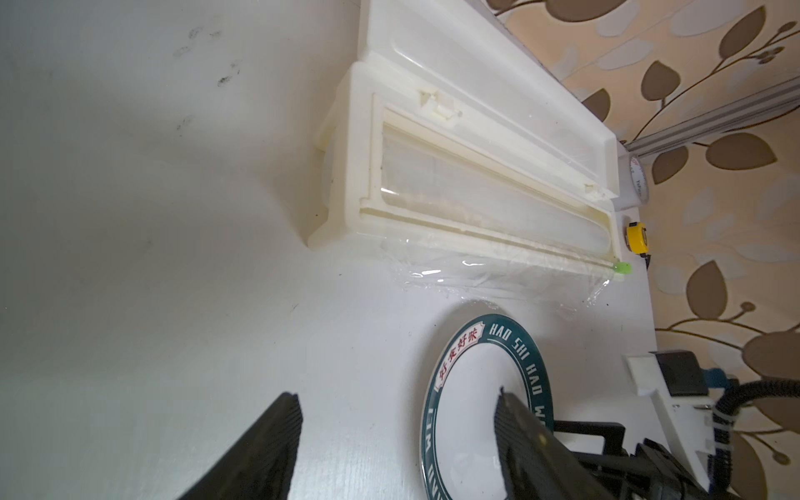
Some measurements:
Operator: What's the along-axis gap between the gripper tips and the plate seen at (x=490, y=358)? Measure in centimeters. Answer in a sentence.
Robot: Measured along the approach axis, the fingertips are short of the plate seen at (x=490, y=358) by 14.2 centimeters.
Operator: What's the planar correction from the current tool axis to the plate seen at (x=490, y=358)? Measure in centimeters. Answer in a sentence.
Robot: The sideways and vertical offset from the gripper's axis to the plate seen at (x=490, y=358) is 9.2 centimeters to the right and 13.1 centimeters down.
